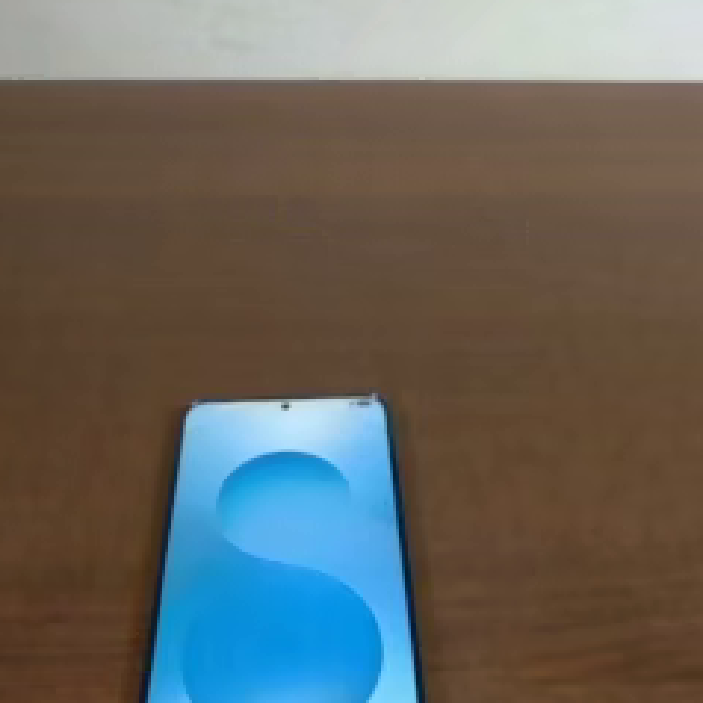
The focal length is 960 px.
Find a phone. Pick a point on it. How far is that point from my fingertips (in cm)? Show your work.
Where the fingertips would meet: at (332, 551), depth ≈ 9.5 cm
Phone: at (285, 636), depth ≈ 26.6 cm
Forward = object depth - fingertip depth = 26.6 - 9.5 = 17.1 cm
Right of the fingertips ≈ -1.5 cm
Down from the fingertips ≈ 8.4 cm
Distance = √(forward² + right² + down²) = √(17.1² + (-1.5)² + 8.4²) = 19.1 cm
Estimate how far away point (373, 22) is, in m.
0.604
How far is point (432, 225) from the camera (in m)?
0.471
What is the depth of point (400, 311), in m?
0.411
